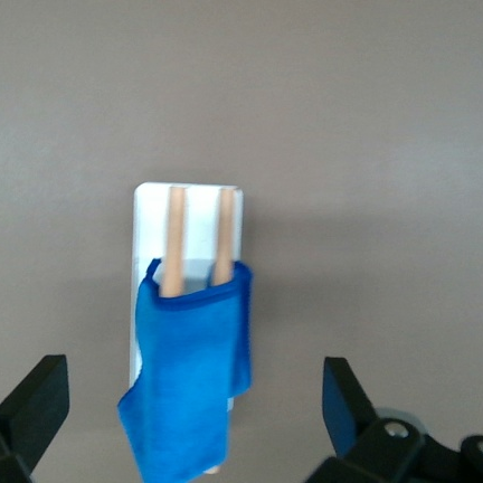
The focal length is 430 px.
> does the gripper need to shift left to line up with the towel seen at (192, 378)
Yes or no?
Yes
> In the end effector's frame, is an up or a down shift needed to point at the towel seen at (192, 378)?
Down
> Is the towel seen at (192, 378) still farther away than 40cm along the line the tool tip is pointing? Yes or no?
No
